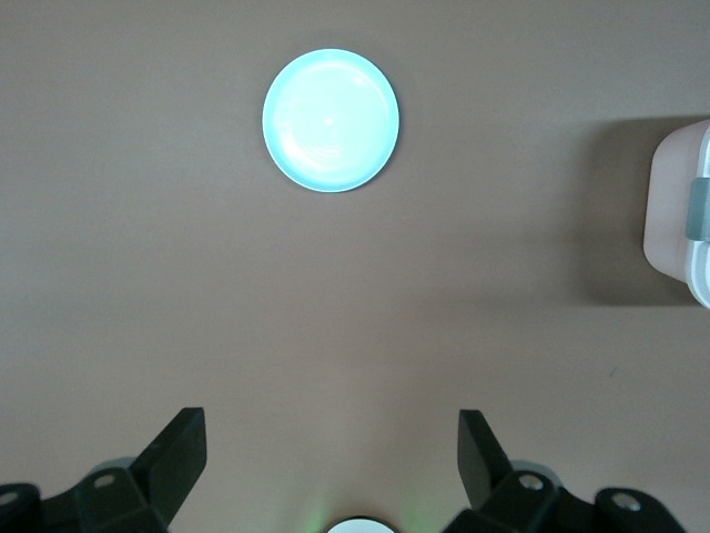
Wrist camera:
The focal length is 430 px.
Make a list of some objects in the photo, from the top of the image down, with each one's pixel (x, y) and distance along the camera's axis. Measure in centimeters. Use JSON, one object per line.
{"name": "light blue plate", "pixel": [331, 120], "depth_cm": 59.0}
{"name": "white plastic container", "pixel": [677, 229], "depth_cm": 50.2}

